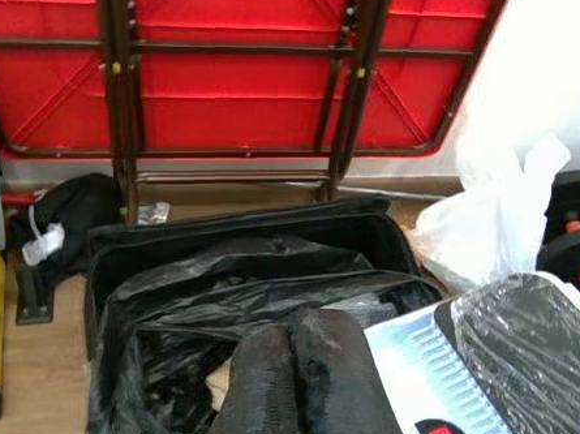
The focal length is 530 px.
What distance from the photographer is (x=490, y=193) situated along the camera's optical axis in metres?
1.032

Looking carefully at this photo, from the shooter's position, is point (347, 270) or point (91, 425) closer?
point (91, 425)

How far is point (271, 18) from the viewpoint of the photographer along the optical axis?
2.771 ft

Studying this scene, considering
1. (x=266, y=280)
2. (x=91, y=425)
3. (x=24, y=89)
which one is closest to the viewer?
(x=91, y=425)

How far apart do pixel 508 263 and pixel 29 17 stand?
3.036ft

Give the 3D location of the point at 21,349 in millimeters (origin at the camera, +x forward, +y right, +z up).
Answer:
(896, -476, -235)

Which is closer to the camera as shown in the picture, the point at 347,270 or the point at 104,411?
the point at 104,411

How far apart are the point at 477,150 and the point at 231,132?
48.1 cm

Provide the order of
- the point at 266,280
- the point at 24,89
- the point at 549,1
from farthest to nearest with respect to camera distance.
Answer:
the point at 549,1
the point at 24,89
the point at 266,280

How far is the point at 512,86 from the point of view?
1.125m

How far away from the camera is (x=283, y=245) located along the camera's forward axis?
74.1cm

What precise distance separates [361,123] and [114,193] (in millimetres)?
499

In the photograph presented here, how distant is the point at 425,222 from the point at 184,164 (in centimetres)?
49.4

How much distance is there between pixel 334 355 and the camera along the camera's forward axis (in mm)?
74

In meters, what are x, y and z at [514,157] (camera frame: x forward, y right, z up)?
(1.039, 0.425, 0.112)

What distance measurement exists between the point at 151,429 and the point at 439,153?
851 millimetres

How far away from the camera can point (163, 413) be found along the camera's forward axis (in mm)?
706

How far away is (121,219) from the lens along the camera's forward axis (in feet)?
3.433

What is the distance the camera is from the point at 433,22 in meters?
0.908

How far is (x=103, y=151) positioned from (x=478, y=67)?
0.735 metres

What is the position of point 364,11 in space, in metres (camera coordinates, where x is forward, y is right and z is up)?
(0.816, 0.109, 0.306)

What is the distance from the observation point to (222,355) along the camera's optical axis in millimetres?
737
